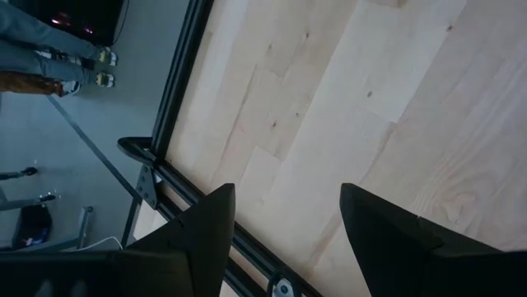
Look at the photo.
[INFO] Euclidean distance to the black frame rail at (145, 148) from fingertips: 0.413 metres
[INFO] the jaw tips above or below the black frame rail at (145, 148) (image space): below
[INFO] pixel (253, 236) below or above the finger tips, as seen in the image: below
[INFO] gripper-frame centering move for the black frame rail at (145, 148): 0.220 metres left and 0.098 metres down
